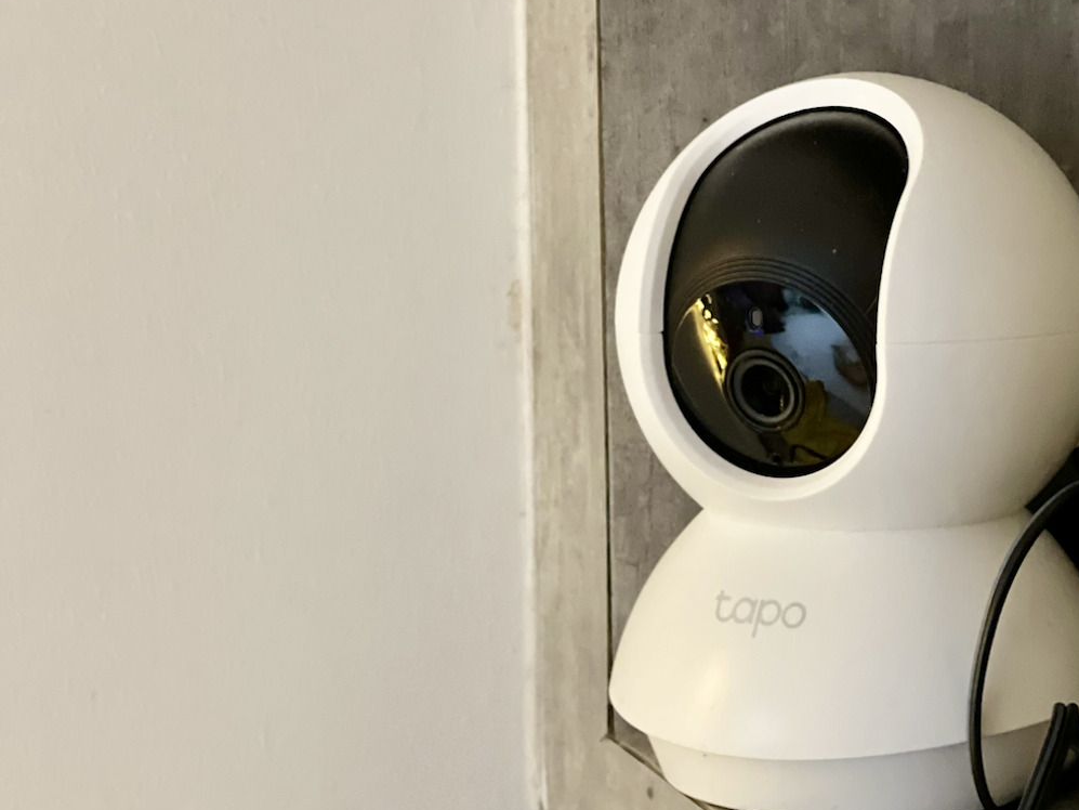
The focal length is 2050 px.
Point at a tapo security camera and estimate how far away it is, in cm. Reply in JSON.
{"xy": [859, 449], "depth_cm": 32.0}
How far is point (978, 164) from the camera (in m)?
0.324
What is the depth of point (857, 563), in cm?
32.9
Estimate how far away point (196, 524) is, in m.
0.390
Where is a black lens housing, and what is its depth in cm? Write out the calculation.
Position in the image: (783, 290)
Endpoints: (749, 468), (820, 109)
Apparent size = sqrt((820 - 749)**2 + (468 - 109)**2) = 366 px
Actual size ~ 5.8 cm
Distance = focal length * actual size / apparent size = 2050 * 5.8 / 366 = 32.5 cm
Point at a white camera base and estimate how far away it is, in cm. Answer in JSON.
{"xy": [849, 666], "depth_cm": 32.2}
